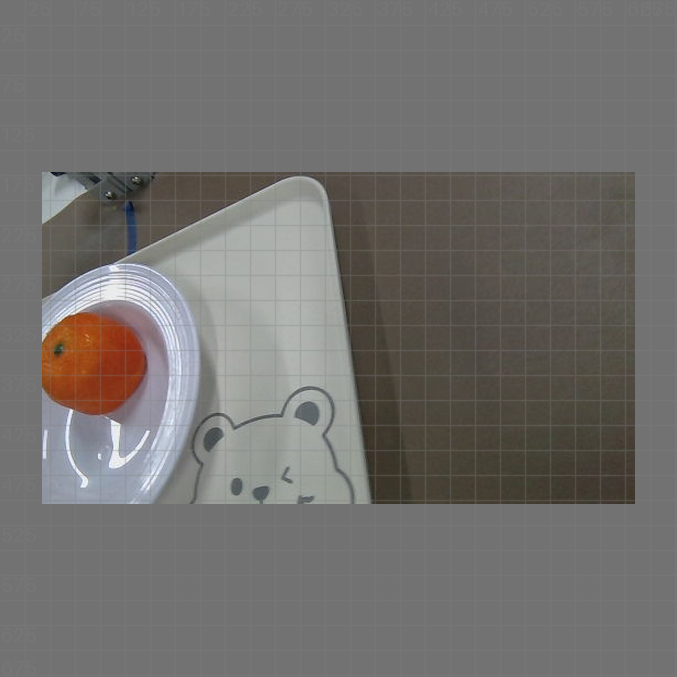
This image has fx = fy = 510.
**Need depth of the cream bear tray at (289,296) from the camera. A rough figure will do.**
34 centimeters

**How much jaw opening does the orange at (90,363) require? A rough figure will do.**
7 centimeters

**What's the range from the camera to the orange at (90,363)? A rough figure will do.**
34 centimeters

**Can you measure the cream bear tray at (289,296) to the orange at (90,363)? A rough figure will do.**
14 centimeters

